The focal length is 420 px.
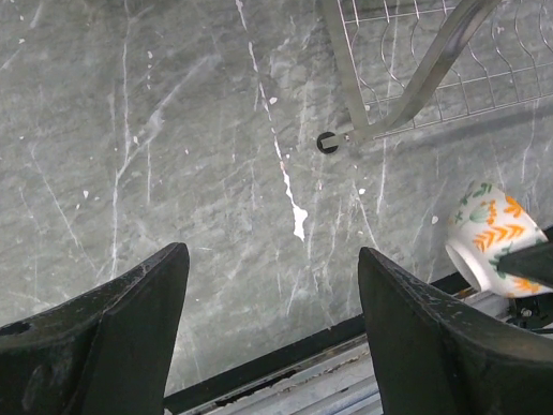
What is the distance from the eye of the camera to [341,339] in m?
0.480

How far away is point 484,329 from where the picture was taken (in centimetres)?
7.8

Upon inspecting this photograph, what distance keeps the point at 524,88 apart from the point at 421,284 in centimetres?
56.7

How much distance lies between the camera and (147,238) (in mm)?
402

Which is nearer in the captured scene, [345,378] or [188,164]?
[188,164]

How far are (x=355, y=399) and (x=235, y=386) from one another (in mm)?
143

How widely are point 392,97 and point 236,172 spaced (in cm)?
20.7

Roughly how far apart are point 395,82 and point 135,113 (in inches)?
11.60

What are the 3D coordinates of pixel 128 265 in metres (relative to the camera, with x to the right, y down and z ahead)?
(-0.141, 0.055, 0.397)

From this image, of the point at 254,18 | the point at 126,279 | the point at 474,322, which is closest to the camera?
the point at 474,322

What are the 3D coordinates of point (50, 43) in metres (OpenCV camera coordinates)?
(-0.202, -0.147, 0.369)

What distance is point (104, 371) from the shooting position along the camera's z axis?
0.081 m

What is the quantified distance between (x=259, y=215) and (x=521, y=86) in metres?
0.400

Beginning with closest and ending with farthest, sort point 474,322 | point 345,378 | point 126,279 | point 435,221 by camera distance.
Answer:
point 474,322
point 126,279
point 345,378
point 435,221

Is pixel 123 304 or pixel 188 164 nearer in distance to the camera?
pixel 123 304

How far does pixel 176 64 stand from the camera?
40.6cm

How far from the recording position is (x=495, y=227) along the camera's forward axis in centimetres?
34.3

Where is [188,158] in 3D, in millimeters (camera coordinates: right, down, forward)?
(-87, -49, 412)

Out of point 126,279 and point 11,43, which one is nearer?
point 126,279

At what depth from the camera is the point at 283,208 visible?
44.7 centimetres

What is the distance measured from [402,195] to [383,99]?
0.115 m

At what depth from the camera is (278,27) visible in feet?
1.439

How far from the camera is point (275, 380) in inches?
17.77
